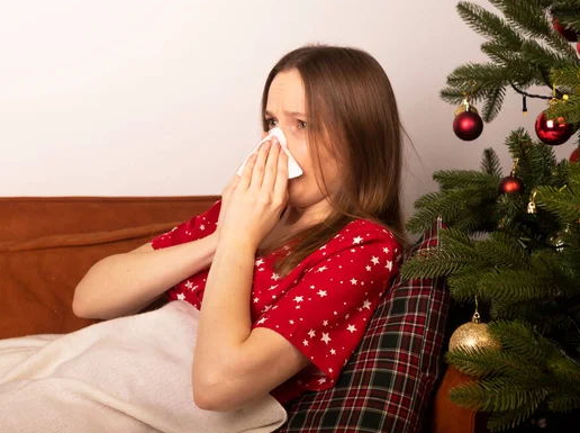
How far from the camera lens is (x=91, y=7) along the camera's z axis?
200 cm

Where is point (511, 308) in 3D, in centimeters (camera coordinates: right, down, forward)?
(39, 16, 120)

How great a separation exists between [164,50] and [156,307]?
0.84 metres

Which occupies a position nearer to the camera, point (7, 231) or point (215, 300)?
point (215, 300)

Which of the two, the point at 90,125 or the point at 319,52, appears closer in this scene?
the point at 319,52

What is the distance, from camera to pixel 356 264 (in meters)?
1.28

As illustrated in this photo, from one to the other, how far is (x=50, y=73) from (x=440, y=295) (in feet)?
4.31

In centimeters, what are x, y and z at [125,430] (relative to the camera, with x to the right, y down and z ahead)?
(-28, 37, 119)

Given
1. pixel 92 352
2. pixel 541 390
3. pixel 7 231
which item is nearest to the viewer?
pixel 541 390

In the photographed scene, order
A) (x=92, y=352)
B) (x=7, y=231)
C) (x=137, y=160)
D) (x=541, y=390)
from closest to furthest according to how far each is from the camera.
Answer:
(x=541, y=390) < (x=92, y=352) < (x=7, y=231) < (x=137, y=160)

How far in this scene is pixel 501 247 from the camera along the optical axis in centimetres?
118

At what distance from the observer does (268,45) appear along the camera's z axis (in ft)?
7.21

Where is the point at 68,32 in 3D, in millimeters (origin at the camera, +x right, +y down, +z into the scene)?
(-638, -530, 1981)

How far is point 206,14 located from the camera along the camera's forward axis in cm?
212

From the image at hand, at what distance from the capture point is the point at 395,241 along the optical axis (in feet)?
4.50

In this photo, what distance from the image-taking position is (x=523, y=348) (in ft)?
3.60

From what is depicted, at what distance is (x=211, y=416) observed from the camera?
1266 mm

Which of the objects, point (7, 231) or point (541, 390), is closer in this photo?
point (541, 390)

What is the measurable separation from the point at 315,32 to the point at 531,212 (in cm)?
124

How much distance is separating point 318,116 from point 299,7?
3.00 ft

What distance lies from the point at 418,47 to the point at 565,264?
1.36 meters

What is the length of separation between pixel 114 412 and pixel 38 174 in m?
1.02

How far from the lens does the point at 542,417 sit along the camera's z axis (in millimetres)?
1530
